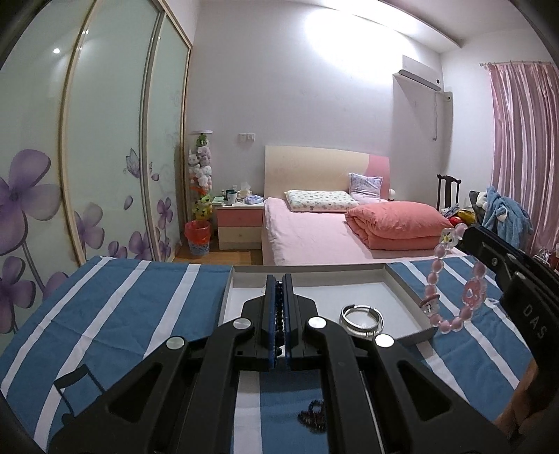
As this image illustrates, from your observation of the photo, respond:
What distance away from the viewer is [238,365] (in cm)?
6.3

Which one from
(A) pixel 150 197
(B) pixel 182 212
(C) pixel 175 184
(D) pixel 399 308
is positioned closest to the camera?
(D) pixel 399 308

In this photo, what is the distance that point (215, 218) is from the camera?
2104 mm

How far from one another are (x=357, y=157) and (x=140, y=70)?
87.99 inches

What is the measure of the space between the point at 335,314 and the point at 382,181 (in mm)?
2348

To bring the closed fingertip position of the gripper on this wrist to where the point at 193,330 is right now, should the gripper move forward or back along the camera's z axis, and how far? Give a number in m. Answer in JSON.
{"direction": "forward", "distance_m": 0.141}

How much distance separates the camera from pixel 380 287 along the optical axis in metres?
0.39

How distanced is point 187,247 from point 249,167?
106.1 cm

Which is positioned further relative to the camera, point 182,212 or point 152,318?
point 182,212

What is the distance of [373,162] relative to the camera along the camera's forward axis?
7.350 ft

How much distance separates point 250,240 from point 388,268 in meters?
1.74

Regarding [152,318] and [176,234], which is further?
[176,234]

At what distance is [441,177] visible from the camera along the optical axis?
1998mm

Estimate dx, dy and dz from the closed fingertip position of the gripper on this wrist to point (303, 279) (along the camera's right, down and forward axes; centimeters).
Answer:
(4.8, 6.6, 27.4)

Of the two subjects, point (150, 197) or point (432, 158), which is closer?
point (150, 197)

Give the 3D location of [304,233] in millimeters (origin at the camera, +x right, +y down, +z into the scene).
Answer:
(175, 47, 1445)

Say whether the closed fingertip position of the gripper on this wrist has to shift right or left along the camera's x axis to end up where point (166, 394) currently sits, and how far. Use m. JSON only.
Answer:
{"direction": "left", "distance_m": 0.031}

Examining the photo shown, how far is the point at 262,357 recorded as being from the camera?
63 millimetres

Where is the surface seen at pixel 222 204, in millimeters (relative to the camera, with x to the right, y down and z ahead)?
(-531, -207, 1973)

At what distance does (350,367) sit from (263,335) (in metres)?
0.03

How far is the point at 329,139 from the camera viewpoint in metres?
2.18

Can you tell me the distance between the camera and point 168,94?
1.45 m

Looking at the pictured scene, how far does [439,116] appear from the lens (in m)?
2.16

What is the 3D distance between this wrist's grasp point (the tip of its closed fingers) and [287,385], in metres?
0.17

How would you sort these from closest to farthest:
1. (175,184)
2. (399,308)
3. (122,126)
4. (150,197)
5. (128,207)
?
1. (399,308)
2. (122,126)
3. (128,207)
4. (150,197)
5. (175,184)

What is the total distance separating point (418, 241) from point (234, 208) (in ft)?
5.09

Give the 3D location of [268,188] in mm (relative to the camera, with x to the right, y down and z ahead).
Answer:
(-109, -401, 2209)
